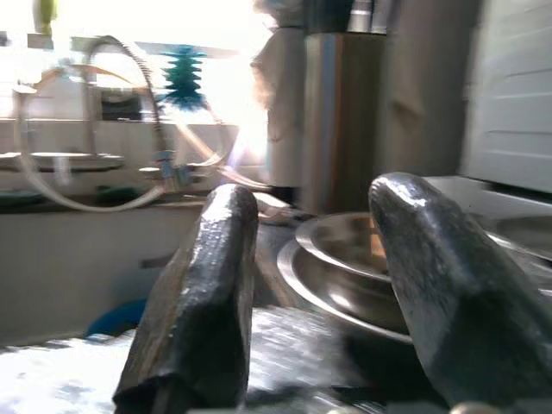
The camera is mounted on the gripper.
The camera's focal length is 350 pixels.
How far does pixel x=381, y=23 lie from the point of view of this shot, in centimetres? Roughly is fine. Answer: 43 centimetres
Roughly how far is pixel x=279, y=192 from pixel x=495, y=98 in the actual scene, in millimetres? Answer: 359 millimetres
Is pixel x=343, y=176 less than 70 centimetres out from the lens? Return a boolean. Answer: true
